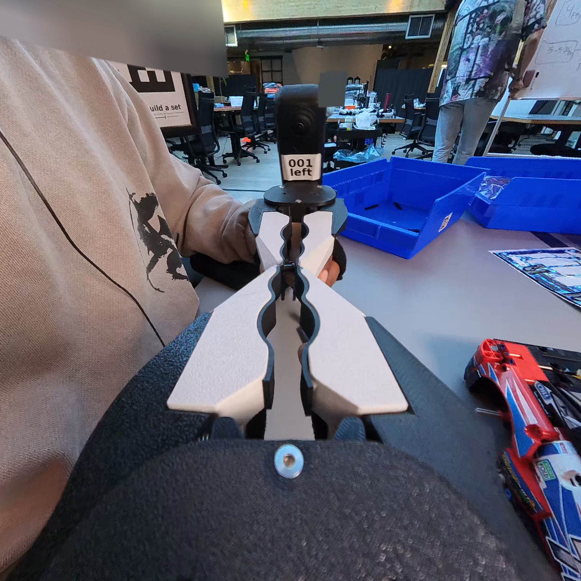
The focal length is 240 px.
1. Report the depth value at the surface at (550, 379).
around 17.9 centimetres
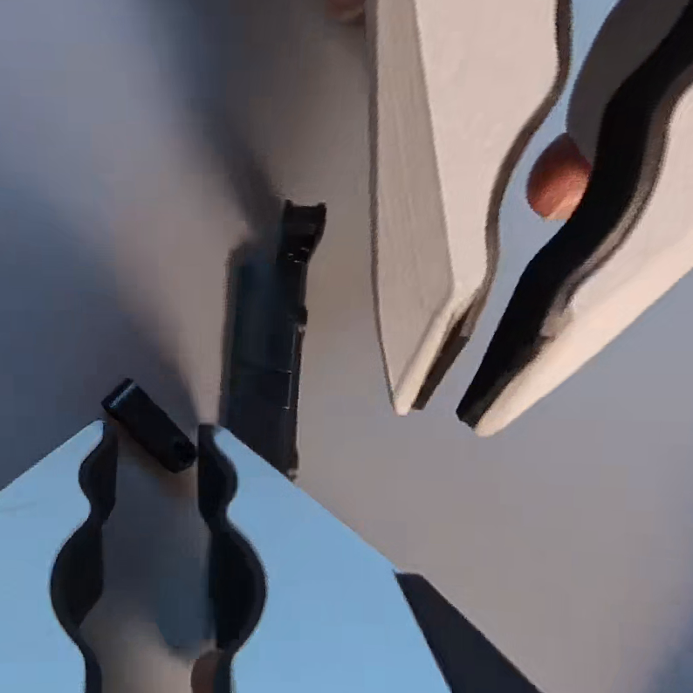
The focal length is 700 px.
2. Report the depth value at the surface at (65, 674).
around 6.7 centimetres
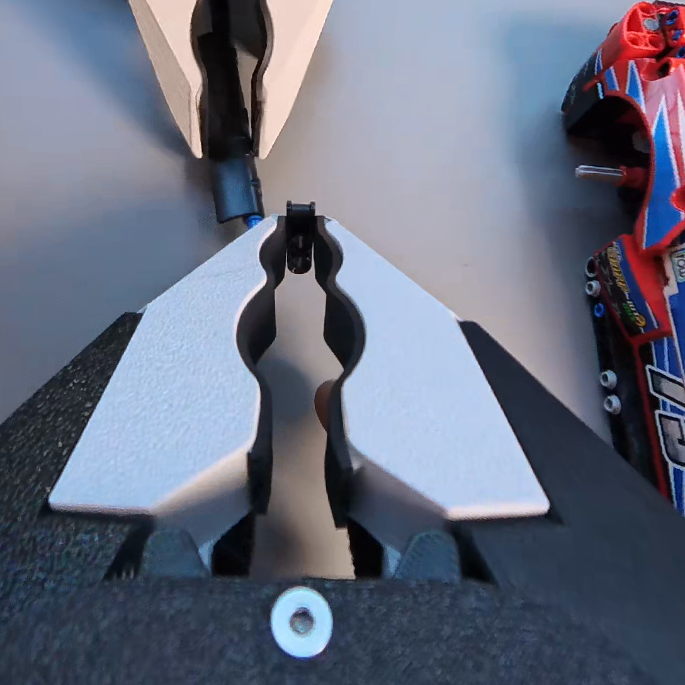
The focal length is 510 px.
3. Report the depth value at the surface at (542, 225).
around 19.4 centimetres
